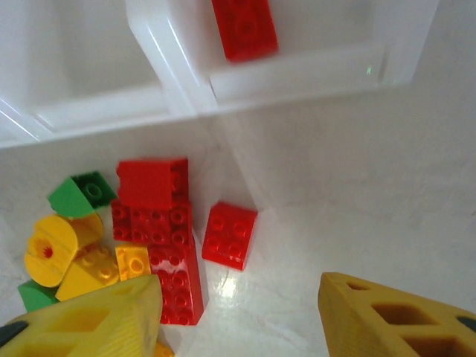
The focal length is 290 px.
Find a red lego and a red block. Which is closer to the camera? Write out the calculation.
Red lego: at (152, 182), depth ≈ 19.4 cm
Red block: at (243, 20), depth ≈ 17.1 cm
Compare the depths: 17.1 < 19.4
Answer: red block
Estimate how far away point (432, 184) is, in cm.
18.6
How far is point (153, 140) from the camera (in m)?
0.224
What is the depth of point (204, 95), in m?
0.166
